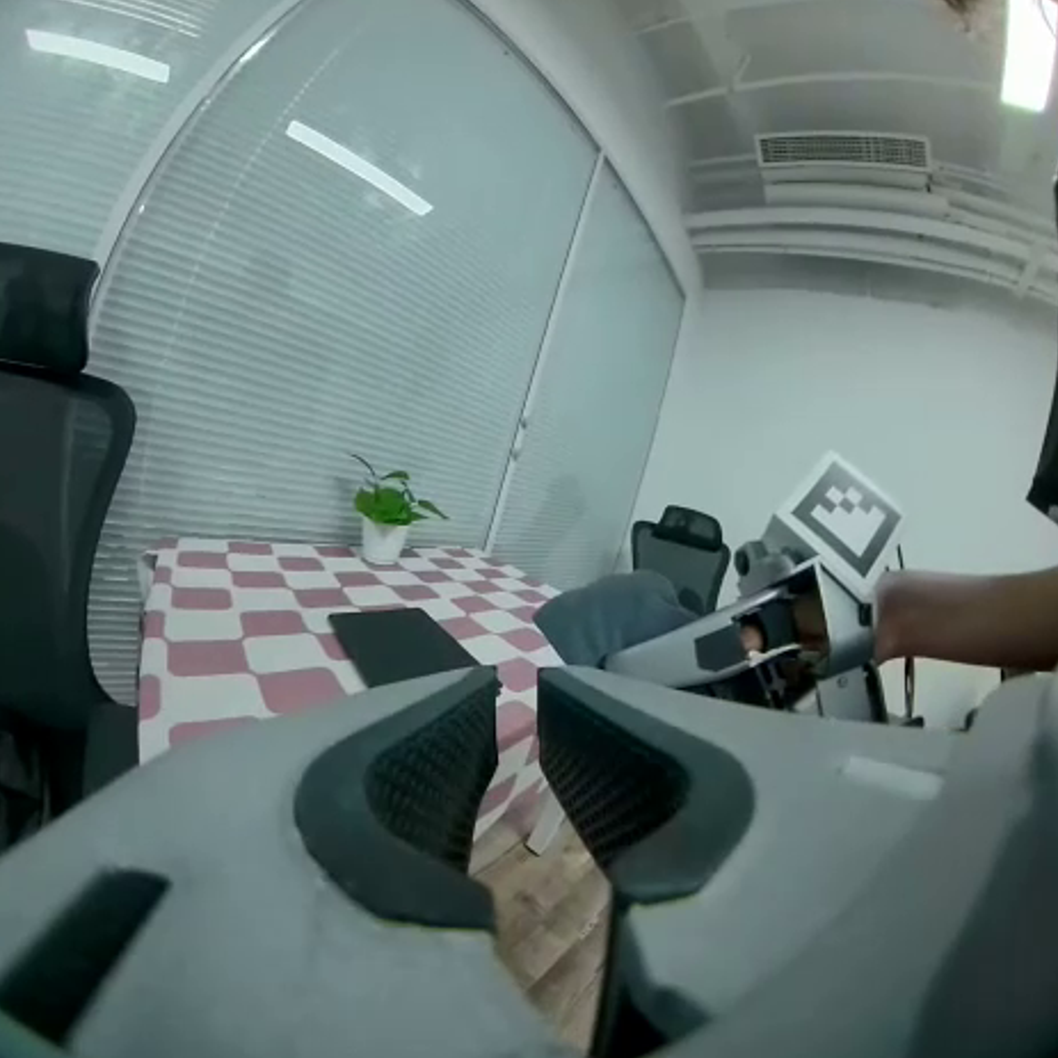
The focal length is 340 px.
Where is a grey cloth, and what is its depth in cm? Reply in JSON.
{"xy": [624, 611], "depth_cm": 20.2}
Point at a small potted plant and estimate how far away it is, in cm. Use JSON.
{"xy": [387, 501], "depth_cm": 70.9}
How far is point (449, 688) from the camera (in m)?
0.092
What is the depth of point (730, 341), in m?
1.851
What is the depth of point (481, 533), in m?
1.120
